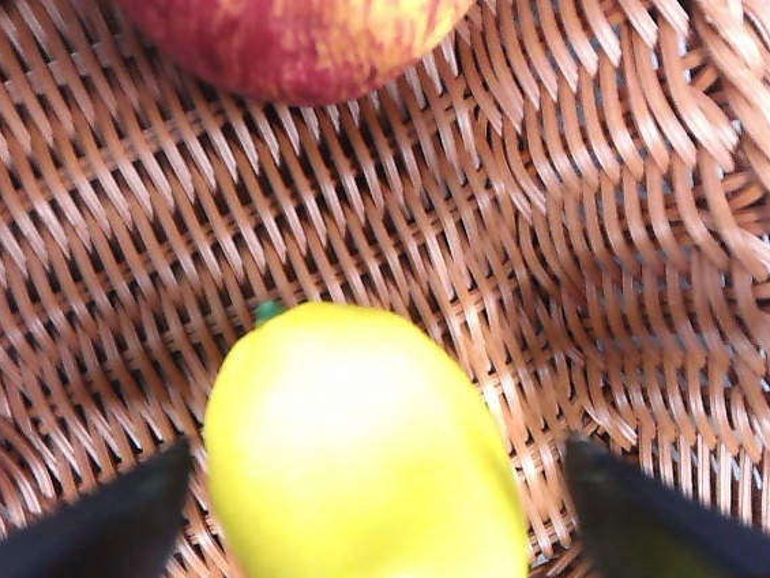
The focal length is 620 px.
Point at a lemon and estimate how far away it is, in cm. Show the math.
Pixel: (361, 483)
Endpoints: (209, 478), (513, 478)
Span in the image = 513 - 209 = 304 px
Actual span ≈ 5.0 cm
Depth = focal length * actual span / span in the image = 620 * 5.0 / 304 = 10.2 cm
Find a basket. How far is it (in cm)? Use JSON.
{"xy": [570, 194], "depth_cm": 14.2}
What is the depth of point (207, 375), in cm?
15.5
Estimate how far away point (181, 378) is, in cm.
15.4
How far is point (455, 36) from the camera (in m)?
0.15
